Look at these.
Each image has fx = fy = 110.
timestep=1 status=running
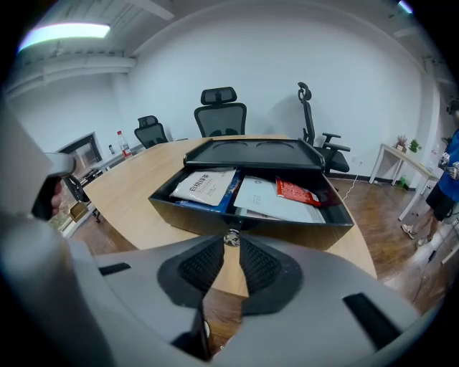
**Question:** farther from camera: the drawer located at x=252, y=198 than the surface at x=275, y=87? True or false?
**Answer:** false

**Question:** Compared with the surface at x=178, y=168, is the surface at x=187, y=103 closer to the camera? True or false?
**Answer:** false

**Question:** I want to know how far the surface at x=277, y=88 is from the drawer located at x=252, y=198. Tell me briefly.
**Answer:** ~156.9cm

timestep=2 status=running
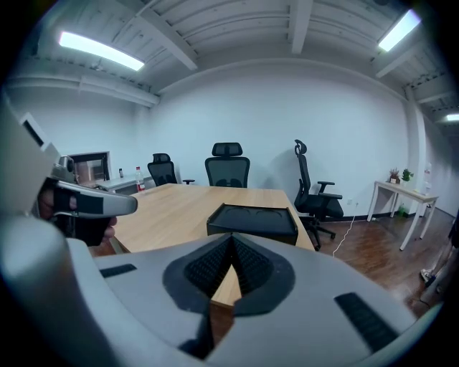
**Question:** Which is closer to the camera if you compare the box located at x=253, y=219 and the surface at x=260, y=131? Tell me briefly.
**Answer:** The box located at x=253, y=219 is nearer the lens.

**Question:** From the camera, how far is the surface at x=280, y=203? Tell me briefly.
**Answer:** 59.2cm or so.

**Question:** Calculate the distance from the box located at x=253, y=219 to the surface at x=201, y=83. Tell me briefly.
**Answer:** Looks like 244.7cm.

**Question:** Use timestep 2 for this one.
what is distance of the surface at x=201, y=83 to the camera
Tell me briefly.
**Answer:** Depth: 159.2cm.

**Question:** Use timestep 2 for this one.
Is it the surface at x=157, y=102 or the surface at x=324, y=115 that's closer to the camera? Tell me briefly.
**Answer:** The surface at x=324, y=115.

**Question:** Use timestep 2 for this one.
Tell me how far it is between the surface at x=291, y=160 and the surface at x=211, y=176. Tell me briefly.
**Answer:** Looks like 113.8cm.

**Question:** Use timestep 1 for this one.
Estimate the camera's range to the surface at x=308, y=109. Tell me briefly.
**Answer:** Close to 79.4cm.

